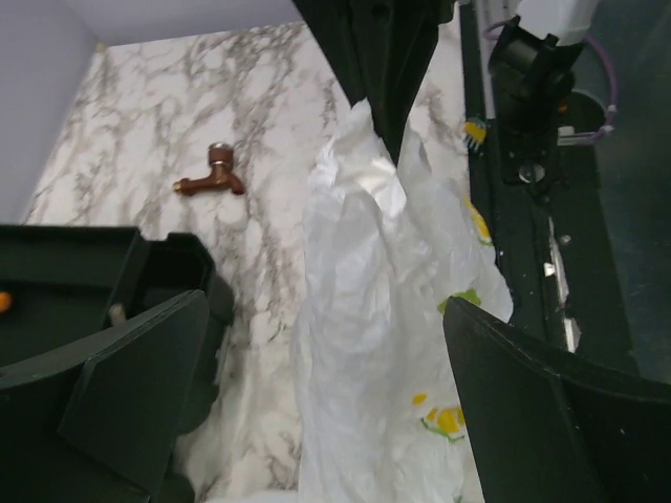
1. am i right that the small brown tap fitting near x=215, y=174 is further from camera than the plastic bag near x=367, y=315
Yes
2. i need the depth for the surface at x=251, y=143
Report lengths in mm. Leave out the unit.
642
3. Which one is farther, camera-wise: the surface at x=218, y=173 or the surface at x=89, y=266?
surface at x=218, y=173
